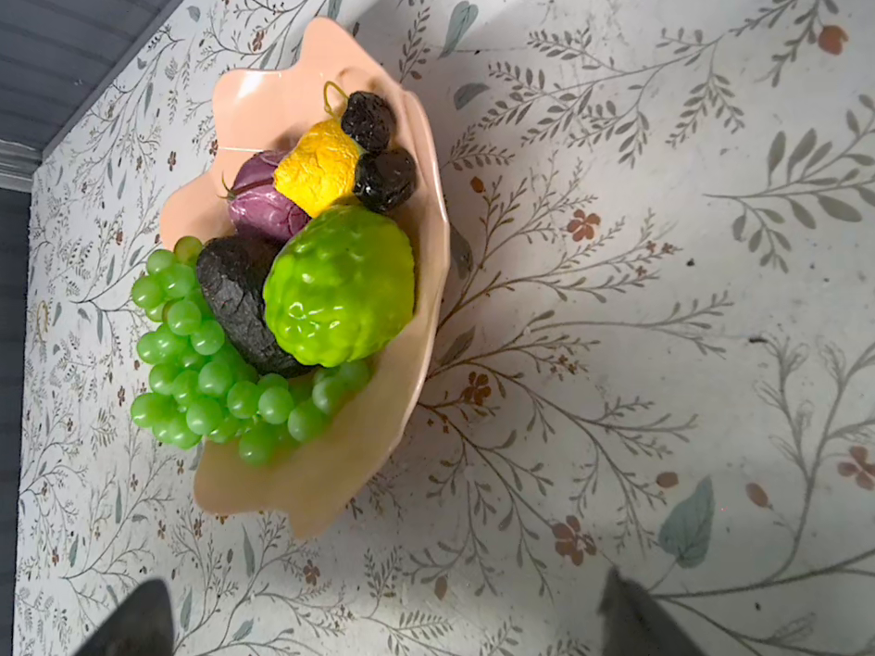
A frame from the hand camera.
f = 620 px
Turning the camera which way, left or right, would fail to move the purple fruit @ (265, 214) toward the centre of the frame?

right

Does the purple fruit @ (265, 214) fall inside the left half of the frame?

yes

